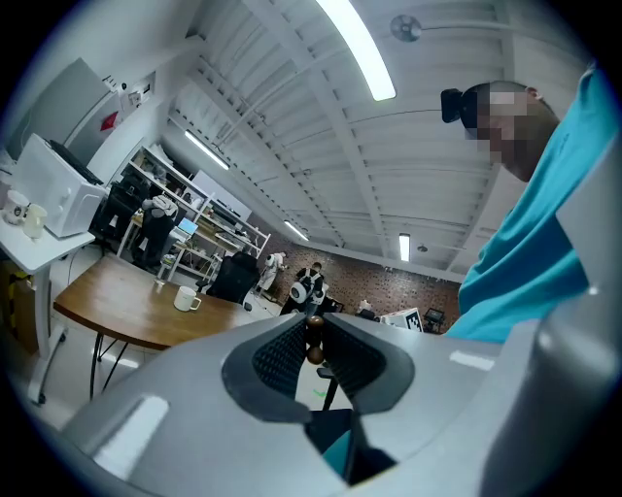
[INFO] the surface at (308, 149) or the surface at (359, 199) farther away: the surface at (359, 199)
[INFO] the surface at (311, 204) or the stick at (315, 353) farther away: the surface at (311, 204)
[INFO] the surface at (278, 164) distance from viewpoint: 10 feet
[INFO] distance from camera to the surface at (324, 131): 7 feet
